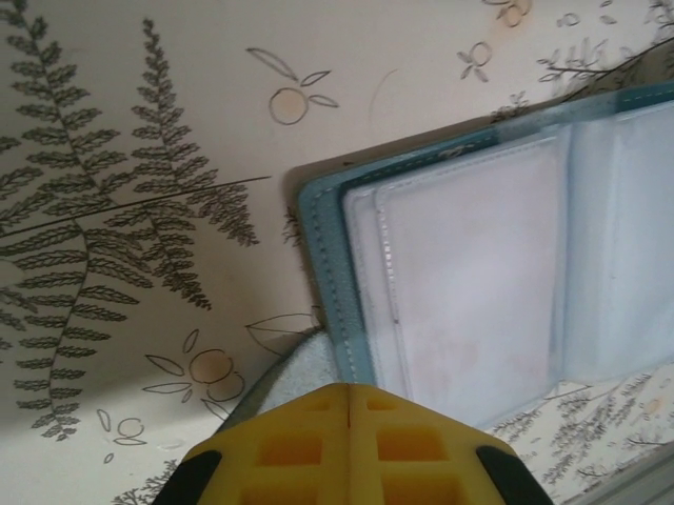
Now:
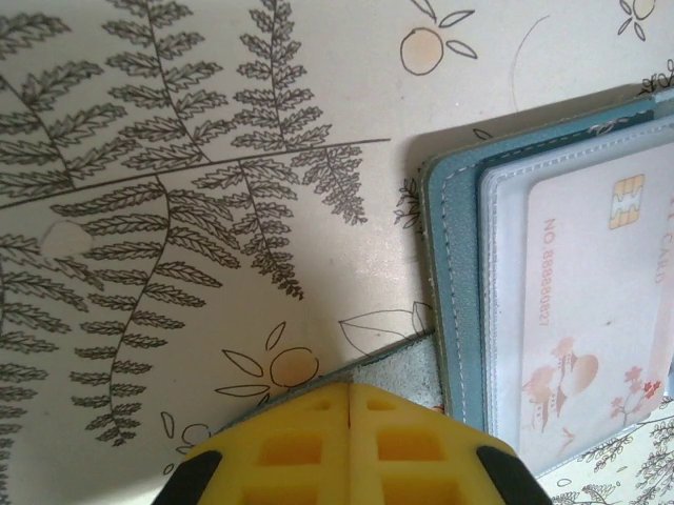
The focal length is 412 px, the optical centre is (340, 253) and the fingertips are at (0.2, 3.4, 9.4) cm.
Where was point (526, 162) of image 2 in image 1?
[383, 182]
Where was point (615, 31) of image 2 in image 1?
[458, 76]
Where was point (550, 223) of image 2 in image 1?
[411, 232]
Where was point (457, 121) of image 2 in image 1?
[326, 156]
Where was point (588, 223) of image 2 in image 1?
[449, 232]
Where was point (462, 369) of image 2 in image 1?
[351, 355]
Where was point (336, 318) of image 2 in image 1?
[242, 323]
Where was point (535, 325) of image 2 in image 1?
[409, 317]
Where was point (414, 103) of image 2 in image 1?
[287, 147]
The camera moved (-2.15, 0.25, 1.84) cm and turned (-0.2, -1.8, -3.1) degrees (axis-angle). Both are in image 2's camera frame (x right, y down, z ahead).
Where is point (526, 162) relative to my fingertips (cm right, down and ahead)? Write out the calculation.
In image 1: (383, 182)
Lens distortion: small
With the camera's turn undone = (383, 182) rotated by (0.2, 1.8, 3.1) degrees = (400, 183)
Parallax in x = 400 - 526 = -126 px
Pixels from centre = 400 - 340 = 60 px
Depth = (focal length * move right - pixels from centre * move ahead) / parallax = (412 * (-2.15) - 60 * 1.84) / (-126) = (-885.8 - 110.4) / (-126) = -996.2 / (-126) = 7.9 cm
Right of the camera = (x - centre x) * depth / focal length = (526 - 340) * 7.9 / 412 = 3.6 cm
Down from the camera = (y - centre y) * depth / focal length = (162 - 253) * 7.9 / 412 = -1.7 cm
From the fingertips = (right, down, depth) - fingertips = (3.6, -1.7, 7.9) - (0.2, 3.4, 9.4) = (3.4, -5.1, -1.5) cm
Would the fingertips close on that exact spot? no
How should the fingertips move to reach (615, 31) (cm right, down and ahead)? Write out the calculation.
In image 1: (458, 76)
Lens distortion: small
With the camera's turn undone = (458, 76) rotated by (0.2, 1.8, 3.1) degrees = (482, 80)
Parallax in x = 482 - 615 = -133 px
Pixels from centre = 482 - 340 = 142 px
Depth = (focal length * move right - pixels from centre * move ahead) / parallax = (412 * (-2.15) - 142 * 1.84) / (-133) = (-885.8 - 261.28) / (-133) = -1147.08 / (-133) = 8.6 cm
Right of the camera = (x - centre x) * depth / focal length = (615 - 340) * 8.6 / 412 = 5.7 cm
Down from the camera = (y - centre y) * depth / focal length = (31 - 253) * 8.6 / 412 = -4.6 cm
From the fingertips = (right, down, depth) - fingertips = (5.7, -4.6, 8.6) - (0.2, 3.4, 9.4) = (5.5, -8.0, -0.8) cm
Would the fingertips close on that exact spot? no
